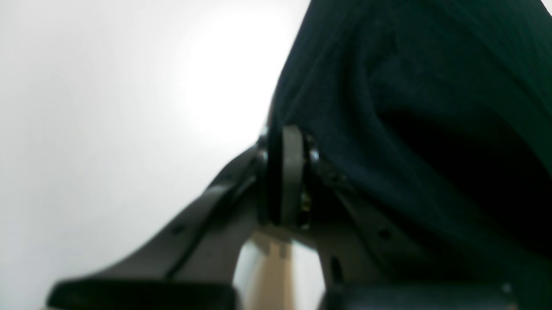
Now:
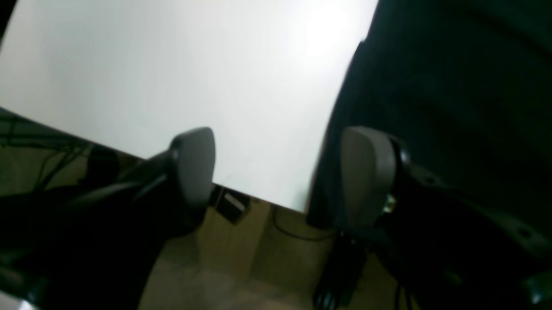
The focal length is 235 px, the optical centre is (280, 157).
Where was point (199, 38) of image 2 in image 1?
out of view
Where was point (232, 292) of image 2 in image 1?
out of view
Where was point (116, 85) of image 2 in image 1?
out of view
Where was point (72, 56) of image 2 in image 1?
out of view
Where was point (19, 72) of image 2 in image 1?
out of view
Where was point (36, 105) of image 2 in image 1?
out of view
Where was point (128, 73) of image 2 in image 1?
out of view
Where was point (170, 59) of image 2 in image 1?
out of view
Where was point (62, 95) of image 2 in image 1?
out of view
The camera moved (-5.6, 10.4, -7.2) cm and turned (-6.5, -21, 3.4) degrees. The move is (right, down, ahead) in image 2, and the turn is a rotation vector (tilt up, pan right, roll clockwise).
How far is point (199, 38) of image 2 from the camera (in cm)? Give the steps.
Match in image 1: out of view, so can't triangulate
Estimated depth ~ 19.8 cm
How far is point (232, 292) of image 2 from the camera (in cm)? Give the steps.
Match in image 1: out of view, so can't triangulate
Estimated depth ~ 98.8 cm
